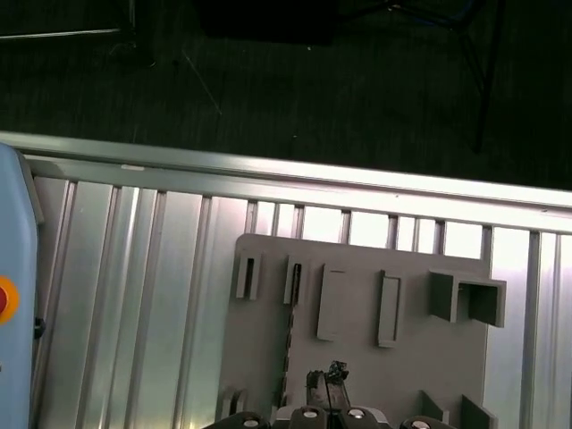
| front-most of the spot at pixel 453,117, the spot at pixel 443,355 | the spot at pixel 443,355 |
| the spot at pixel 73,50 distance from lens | 44.1 inches |
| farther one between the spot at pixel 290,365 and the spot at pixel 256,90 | the spot at pixel 256,90 |
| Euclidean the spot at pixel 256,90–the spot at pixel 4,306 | 37.8 inches |
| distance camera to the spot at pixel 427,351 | 11.1 inches |
